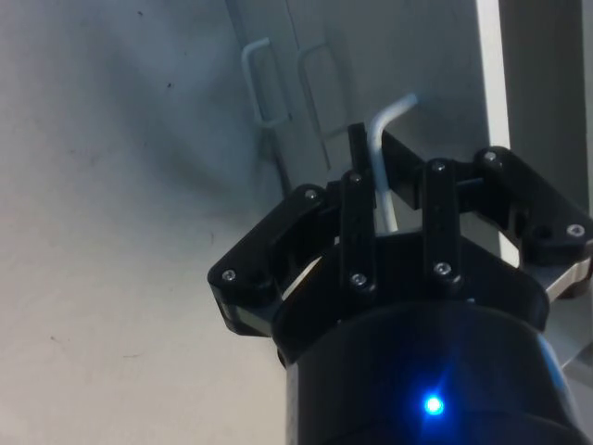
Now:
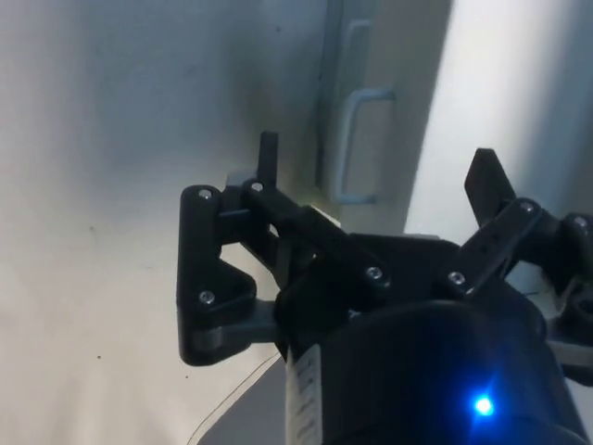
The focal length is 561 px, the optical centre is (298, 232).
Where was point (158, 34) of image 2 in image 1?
[39, 139]
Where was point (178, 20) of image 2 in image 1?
[54, 118]
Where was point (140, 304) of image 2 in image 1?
[140, 392]
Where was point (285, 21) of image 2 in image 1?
[180, 73]
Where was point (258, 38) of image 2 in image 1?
[155, 101]
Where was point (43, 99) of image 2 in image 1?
out of view
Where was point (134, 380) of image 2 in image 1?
out of view
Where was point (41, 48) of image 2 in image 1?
out of view
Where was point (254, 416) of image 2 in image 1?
out of view
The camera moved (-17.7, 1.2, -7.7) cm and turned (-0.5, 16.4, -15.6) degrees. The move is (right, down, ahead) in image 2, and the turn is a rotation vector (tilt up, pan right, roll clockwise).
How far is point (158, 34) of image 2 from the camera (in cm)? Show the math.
Same point in image 1: (39, 139)
Lens distortion: small
Without the rotation = (39, 139) rotated by (0.5, -16.4, 15.6) degrees = (-145, 11)
Parallax in x = -145 - 158 = -303 px
Pixels from centre = -145 - 298 = -443 px
Depth = (focal length * move right - pixels from centre * move ahead) / parallax = (561 * (-17.7) - (-443) * (-7.7)) / (-303) = (-9929.7 - 3411.1) / (-303) = -13340.8 / (-303) = 44.0 cm
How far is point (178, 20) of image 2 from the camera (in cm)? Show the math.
Same point in image 1: (54, 118)
Lens distortion: small
Without the rotation = (54, 118) rotated by (0.5, -16.4, 15.6) degrees = (-117, -6)
Parallax in x = -117 - 178 = -295 px
Pixels from centre = -117 - 298 = -415 px
Depth = (focal length * move right - pixels from centre * move ahead) / parallax = (561 * (-17.7) - (-415) * (-7.7)) / (-295) = (-9929.7 - 3195.5) / (-295) = -13125.2 / (-295) = 44.5 cm
